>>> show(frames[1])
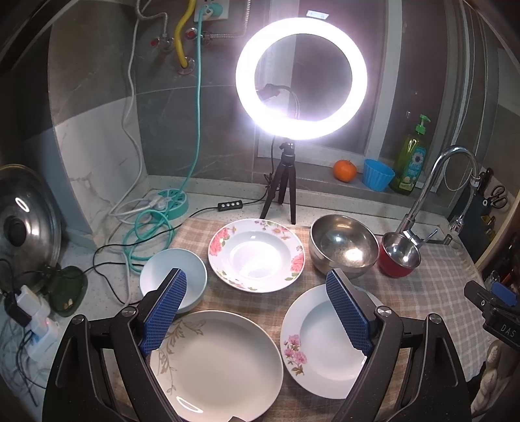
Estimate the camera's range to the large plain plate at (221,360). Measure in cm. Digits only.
23.1

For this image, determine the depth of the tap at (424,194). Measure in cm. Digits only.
36.4

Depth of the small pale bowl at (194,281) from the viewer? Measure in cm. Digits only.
29.8

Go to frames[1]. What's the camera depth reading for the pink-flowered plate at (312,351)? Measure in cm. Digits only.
24.5

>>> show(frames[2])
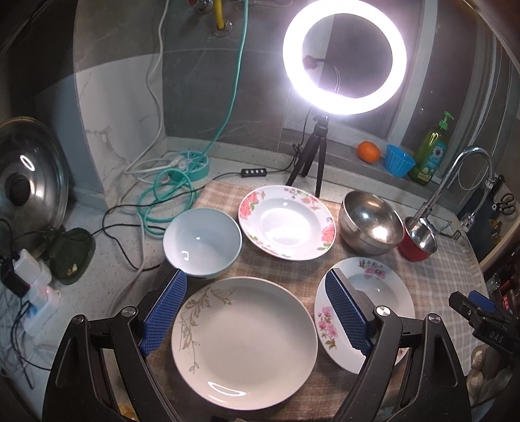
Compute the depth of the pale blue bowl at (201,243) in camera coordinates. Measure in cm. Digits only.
29.4

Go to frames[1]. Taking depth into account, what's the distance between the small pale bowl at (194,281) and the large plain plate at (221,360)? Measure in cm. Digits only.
13.3

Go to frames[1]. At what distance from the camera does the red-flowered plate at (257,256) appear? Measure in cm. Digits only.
38.8

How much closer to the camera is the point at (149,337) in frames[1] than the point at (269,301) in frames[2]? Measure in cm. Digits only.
20.1

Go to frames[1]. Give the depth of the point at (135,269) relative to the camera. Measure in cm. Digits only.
35.8

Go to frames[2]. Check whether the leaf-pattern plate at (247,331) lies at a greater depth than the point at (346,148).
no

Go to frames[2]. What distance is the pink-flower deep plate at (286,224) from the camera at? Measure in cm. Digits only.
37.8

